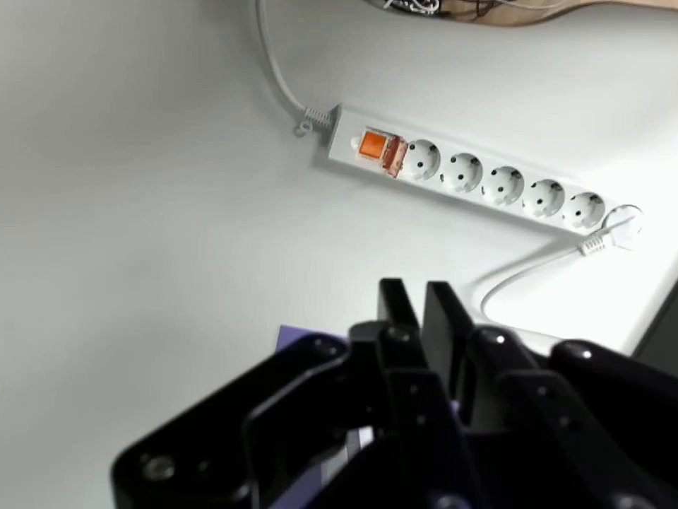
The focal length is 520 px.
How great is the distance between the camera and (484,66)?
19.15 inches

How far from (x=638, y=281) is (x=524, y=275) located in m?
0.128

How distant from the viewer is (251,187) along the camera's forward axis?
20.99 inches

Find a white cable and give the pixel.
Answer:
(596, 243)

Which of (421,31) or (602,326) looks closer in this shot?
(421,31)

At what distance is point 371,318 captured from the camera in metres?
0.600

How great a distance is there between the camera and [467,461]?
78mm

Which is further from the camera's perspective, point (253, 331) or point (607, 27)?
point (253, 331)

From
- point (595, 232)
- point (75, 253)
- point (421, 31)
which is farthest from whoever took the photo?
point (75, 253)

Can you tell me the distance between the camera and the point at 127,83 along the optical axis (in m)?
0.487

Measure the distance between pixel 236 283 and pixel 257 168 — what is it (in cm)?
13.6

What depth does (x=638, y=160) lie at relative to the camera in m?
0.525

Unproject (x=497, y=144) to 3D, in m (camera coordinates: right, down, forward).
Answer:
(0.156, -0.109, 0.517)

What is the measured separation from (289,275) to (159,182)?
0.169 m

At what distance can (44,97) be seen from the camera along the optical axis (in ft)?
1.610

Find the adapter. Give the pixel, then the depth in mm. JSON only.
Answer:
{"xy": [482, 179], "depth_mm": 495}

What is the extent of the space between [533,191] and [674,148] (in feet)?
0.477

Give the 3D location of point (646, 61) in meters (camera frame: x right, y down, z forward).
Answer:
(0.282, -0.178, 0.486)

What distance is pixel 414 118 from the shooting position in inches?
19.92
